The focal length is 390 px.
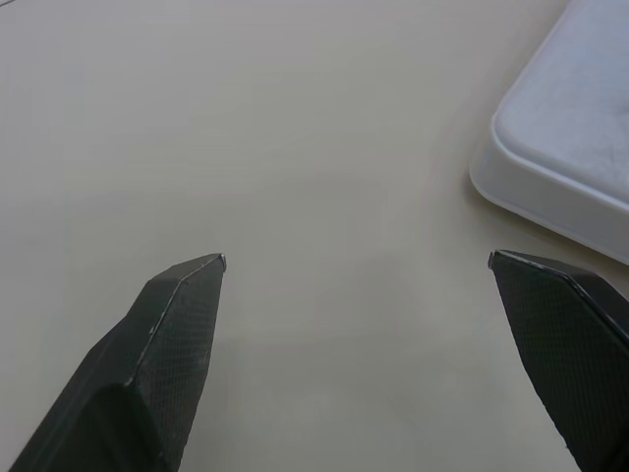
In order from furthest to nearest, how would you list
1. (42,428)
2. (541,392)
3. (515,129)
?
(515,129) → (541,392) → (42,428)

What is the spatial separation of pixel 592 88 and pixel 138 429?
169mm

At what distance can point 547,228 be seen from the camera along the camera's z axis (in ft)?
0.452

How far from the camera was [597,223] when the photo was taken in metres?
0.119

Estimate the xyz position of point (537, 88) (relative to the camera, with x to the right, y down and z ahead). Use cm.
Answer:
(7.9, -5.3, 13.5)

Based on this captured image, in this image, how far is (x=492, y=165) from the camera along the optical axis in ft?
0.424

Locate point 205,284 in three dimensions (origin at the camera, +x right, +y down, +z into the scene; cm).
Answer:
(-2.4, 1.0, 8.6)

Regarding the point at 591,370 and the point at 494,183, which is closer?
the point at 591,370

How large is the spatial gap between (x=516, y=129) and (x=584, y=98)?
3.2 cm

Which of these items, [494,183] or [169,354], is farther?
[494,183]

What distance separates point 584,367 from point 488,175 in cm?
8.1

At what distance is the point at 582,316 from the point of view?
6.6 centimetres

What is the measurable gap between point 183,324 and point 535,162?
11.4cm

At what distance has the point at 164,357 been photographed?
63 mm

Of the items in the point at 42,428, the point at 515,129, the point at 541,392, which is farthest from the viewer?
the point at 515,129

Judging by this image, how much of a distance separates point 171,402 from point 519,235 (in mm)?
124

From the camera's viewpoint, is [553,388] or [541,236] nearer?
[553,388]

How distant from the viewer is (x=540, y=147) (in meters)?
0.125

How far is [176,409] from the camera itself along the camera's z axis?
66mm

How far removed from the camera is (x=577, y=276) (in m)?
0.071

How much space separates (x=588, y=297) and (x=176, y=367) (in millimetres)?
72

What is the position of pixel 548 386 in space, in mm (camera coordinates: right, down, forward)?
(46, 29, 75)

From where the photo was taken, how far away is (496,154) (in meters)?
0.127
